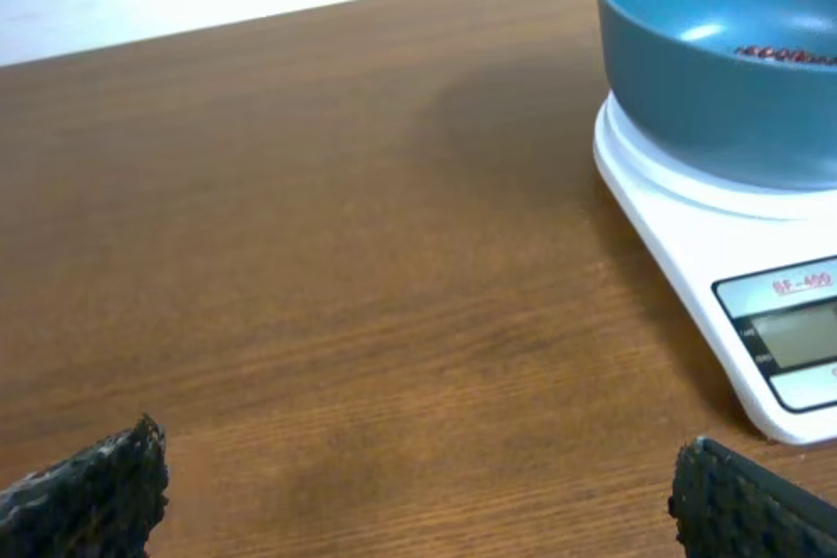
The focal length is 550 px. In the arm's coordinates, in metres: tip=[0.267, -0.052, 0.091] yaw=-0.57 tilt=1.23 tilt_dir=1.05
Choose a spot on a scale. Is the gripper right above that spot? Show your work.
Scale: at (819, 275)
Going straight down, the gripper lands: below the image
Gap right in the image ≈ 0.141 m
Gap up in the image ≈ 0.104 m
Image right, in the arm's axes = (cos(yaw), sin(yaw)) = (cos(-0.57), sin(-0.57)) = (0.842, -0.540)
Image up, in the arm's axes = (-sin(yaw), cos(yaw)) = (0.540, 0.842)
Move = gap right × image right + gap up × image up = 0.141 × (0.842, -0.540) + 0.104 × (0.540, 0.842) = (0.175, 0.011) m
New position = tip + move = (0.267, -0.052) + (0.175, 0.011) = (0.442, -0.041) m
Distance to move = √(0.175² + 0.011²) = 0.175 m
Lined up (within 0.02 m)? 0.175 ≥ 0.02, so no
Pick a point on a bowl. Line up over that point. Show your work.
Bowl: at (807, 124)
Going straight down, the gripper lands: below the image
Gap right in the image ≈ 0.125 m
Gap up in the image ≈ 0.120 m
Image right, in the arm's axes = (cos(yaw), sin(yaw)) = (cos(-0.57), sin(-0.57)) = (0.842, -0.540)
Image up, in the arm's axes = (-sin(yaw), cos(yaw)) = (0.540, 0.842)
Move = gap right × image right + gap up × image up = 0.125 × (0.842, -0.540) + 0.120 × (0.540, 0.842) = (0.170, 0.034) m
New position = tip + move = (0.267, -0.052) + (0.170, 0.034) = (0.437, -0.018) m
Distance to move = √(0.170² + 0.034²) = 0.173 m
Lined up to begin with (within 0.02 m)? 0.173 ≥ 0.02, so no
